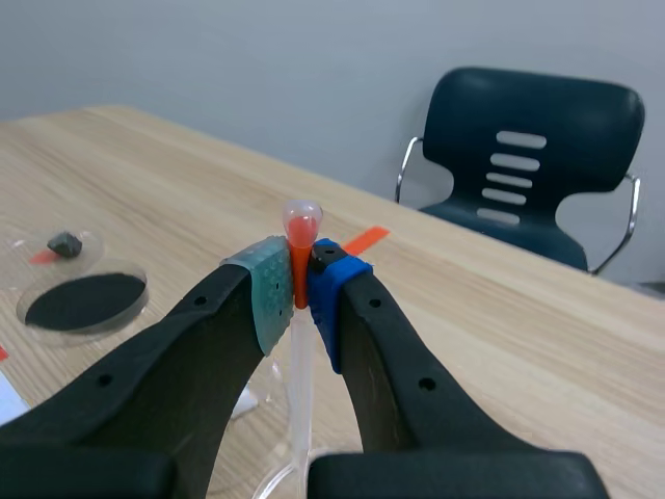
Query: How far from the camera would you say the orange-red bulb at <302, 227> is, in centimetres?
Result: approx. 11.8 centimetres
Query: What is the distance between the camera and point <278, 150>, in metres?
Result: approx. 1.129 metres
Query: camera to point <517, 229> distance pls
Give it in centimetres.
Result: approx. 104.5 centimetres
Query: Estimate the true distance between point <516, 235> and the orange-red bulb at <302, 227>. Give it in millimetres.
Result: approx. 1020 millimetres
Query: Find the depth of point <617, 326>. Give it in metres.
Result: approx. 0.330 metres
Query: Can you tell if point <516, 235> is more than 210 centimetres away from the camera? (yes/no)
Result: no
